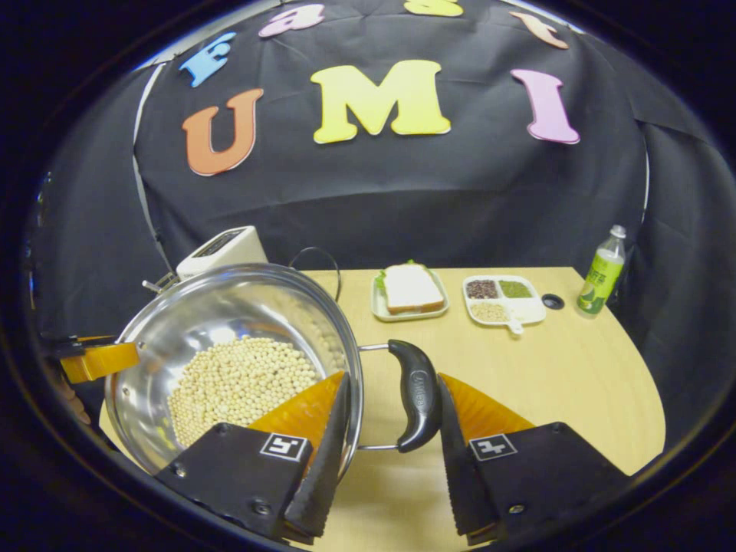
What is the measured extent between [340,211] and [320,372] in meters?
0.550

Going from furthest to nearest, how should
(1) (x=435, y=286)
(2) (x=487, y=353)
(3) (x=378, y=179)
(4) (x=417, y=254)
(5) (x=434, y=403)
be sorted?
(4) (x=417, y=254) → (3) (x=378, y=179) → (1) (x=435, y=286) → (2) (x=487, y=353) → (5) (x=434, y=403)

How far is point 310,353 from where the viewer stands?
0.215m

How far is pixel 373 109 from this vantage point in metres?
0.511

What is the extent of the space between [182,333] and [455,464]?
29.6 cm

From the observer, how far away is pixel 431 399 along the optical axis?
10.8cm

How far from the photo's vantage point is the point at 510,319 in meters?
0.380

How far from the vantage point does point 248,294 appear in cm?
23.7

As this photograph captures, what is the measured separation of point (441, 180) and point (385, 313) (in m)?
0.413

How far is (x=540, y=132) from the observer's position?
43.3cm

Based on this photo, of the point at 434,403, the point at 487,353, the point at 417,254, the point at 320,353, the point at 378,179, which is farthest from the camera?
the point at 417,254

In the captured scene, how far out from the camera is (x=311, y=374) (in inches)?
7.90

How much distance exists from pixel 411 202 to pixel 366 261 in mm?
236

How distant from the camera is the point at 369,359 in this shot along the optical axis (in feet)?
1.218

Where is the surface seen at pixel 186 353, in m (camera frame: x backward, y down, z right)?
(-0.215, 0.097, -0.212)

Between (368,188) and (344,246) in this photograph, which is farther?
(344,246)

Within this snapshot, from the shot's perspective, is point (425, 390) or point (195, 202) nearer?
point (425, 390)

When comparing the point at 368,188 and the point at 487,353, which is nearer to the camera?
the point at 487,353

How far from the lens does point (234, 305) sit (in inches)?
9.45

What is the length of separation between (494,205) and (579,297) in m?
0.358

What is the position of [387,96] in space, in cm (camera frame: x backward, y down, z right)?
(-48.5, -54.0, 3.7)

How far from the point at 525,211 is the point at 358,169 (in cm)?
48.3

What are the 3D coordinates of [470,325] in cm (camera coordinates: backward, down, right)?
(-40.8, 10.0, 18.2)
